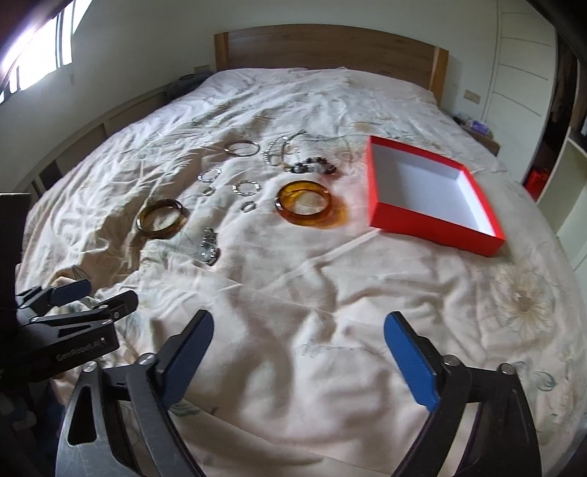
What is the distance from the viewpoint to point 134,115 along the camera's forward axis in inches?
46.26

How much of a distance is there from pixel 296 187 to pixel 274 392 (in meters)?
0.256

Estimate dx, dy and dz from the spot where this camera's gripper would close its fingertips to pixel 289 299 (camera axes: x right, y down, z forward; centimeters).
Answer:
(-1.0, 1.1, 8.1)

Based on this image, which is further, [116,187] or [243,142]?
[243,142]

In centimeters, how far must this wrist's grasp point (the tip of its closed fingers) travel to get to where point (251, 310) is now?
7.9

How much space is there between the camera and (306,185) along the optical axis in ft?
1.018

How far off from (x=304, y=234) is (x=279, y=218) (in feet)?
0.136

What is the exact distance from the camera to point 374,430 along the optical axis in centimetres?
12.2

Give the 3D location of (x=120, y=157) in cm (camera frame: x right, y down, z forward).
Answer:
(-49.3, -25.6, 44.0)

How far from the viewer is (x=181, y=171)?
34.1cm

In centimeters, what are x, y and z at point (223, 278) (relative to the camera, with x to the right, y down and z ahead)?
(-7.4, 2.7, 21.0)

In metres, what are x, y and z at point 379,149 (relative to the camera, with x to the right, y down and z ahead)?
(0.147, -0.185, 0.367)

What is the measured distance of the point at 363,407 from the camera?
135mm

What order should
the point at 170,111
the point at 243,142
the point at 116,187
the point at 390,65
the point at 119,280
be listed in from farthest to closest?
1. the point at 390,65
2. the point at 170,111
3. the point at 243,142
4. the point at 116,187
5. the point at 119,280

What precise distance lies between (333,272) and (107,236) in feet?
1.040

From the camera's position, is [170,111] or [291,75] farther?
[291,75]

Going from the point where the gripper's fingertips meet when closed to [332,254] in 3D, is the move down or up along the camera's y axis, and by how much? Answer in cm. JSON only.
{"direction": "up", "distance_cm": 3.2}

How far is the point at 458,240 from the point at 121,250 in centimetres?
44.7

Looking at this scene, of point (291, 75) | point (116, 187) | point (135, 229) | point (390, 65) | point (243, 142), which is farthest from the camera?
point (390, 65)

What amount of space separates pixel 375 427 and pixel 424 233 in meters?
0.216

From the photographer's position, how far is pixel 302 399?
144 millimetres

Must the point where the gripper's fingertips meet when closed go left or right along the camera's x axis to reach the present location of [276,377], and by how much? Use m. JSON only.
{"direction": "left", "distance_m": 0.019}

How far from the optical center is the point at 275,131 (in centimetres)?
48.1

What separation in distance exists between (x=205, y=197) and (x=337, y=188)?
19.8 cm

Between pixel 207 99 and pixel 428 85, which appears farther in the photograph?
pixel 428 85

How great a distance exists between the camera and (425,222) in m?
0.231

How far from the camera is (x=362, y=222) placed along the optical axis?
278 mm
